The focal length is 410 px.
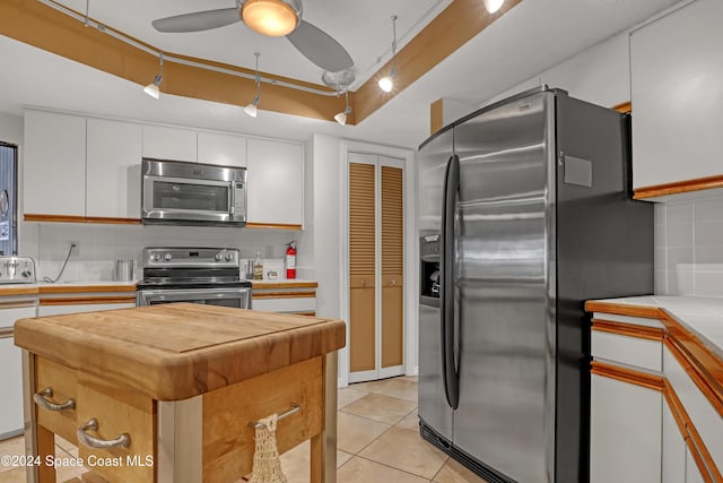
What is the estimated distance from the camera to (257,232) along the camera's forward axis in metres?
3.94

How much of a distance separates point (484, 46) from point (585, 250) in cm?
113

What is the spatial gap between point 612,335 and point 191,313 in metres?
1.55

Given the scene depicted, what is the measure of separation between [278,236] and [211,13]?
2.47 meters

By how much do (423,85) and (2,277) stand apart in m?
3.00

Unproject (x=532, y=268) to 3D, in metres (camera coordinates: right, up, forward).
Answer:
(0.72, -0.11, 1.75)

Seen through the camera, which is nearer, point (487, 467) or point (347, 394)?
point (487, 467)

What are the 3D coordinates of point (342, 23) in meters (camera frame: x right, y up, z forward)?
(-0.11, 1.25, 2.38)

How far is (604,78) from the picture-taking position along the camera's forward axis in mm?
2053

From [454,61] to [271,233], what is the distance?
241cm

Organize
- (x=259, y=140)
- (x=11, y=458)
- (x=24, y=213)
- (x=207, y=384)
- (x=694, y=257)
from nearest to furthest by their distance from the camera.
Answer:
(x=207, y=384) → (x=694, y=257) → (x=11, y=458) → (x=24, y=213) → (x=259, y=140)

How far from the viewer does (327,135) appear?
3.67 m

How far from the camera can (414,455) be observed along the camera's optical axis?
2338mm

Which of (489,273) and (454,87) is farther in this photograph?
(454,87)

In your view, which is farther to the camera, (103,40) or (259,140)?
(259,140)

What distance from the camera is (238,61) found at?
288cm

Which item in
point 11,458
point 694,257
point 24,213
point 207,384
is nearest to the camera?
point 207,384

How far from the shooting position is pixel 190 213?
325cm

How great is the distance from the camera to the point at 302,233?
12.8 ft

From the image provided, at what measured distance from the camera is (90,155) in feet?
10.2

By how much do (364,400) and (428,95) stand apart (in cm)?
233

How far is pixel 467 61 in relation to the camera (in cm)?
226

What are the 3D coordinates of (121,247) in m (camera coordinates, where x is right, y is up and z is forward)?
(-2.00, -0.05, 3.44)
